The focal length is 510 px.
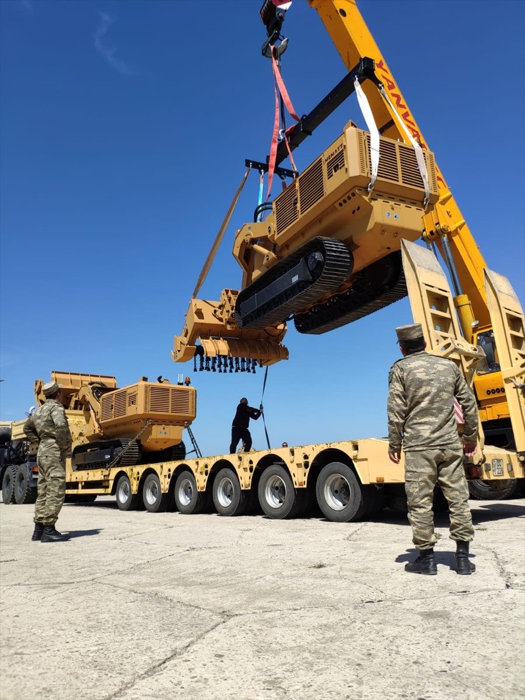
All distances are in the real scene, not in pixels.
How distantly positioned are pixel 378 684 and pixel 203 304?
8837mm

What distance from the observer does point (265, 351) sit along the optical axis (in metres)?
10.7

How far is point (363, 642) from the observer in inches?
89.3

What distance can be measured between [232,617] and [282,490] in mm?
4976

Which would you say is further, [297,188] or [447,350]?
[297,188]

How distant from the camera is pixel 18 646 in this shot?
246 cm

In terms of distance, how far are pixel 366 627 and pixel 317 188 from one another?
600 centimetres

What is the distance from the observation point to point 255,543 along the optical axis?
5.31 metres

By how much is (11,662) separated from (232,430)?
8812 mm

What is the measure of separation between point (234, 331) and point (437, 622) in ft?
27.1

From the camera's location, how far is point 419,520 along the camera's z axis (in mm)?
3629

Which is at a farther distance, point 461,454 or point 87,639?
point 461,454

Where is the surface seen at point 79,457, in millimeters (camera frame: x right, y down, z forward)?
(-4869, 2856, 13648)

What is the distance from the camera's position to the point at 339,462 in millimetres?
6547

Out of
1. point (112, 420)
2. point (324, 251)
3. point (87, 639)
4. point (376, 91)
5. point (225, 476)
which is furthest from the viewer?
point (112, 420)

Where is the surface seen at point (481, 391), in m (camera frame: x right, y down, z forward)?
(3.69, 0.70, 8.66)

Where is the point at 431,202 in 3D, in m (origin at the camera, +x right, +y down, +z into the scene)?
(2.33, -2.04, 7.11)

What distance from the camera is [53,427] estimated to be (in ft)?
21.7

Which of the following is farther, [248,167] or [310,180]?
[248,167]

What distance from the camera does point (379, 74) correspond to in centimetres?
988

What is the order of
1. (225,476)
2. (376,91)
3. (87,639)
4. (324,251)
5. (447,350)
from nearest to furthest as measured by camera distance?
(87,639)
(447,350)
(324,251)
(225,476)
(376,91)

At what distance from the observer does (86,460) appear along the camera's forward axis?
43.4ft

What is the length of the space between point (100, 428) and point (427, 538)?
10.7m
